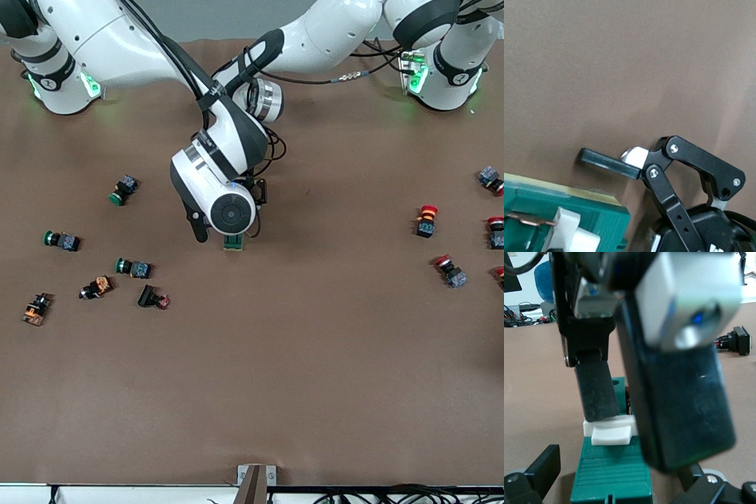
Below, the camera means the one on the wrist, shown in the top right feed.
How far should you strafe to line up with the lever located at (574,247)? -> Probably 3.9 cm to the left.
